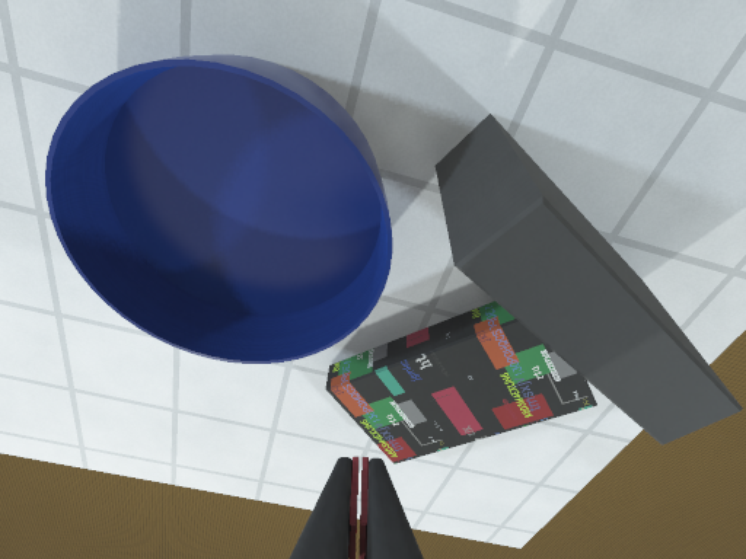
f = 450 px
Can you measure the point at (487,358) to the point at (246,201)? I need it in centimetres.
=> 10
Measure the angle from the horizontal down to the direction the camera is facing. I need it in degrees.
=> 55
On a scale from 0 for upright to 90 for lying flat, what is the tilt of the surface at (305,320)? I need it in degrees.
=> 7
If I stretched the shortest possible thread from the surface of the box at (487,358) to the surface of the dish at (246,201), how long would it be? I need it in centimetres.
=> 3
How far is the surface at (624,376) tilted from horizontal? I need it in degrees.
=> 0
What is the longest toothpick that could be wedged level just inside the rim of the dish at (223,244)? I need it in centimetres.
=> 9
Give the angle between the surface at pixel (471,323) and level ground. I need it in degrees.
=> 90
